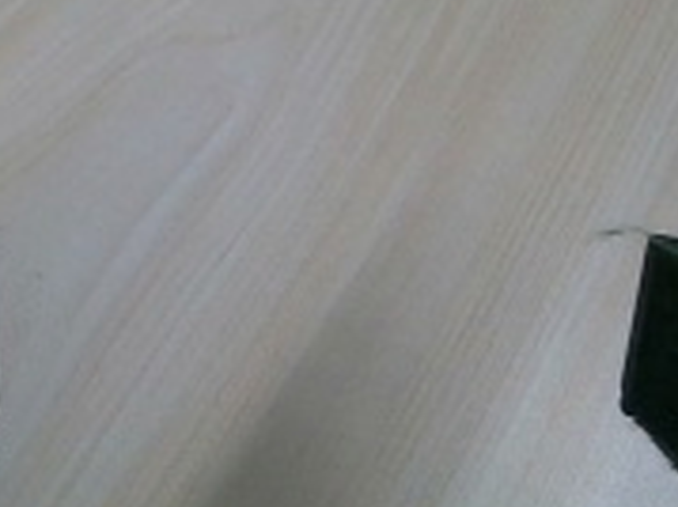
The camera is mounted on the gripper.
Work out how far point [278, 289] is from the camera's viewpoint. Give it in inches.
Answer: Its depth is about 6.9 in.
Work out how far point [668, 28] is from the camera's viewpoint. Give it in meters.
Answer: 0.225 m, roughly.
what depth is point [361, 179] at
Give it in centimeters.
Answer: The depth is 19.1 cm.
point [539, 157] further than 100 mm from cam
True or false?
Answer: true
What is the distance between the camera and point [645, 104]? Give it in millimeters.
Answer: The camera is 213 mm from point [645, 104].
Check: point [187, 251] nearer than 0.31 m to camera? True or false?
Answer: true
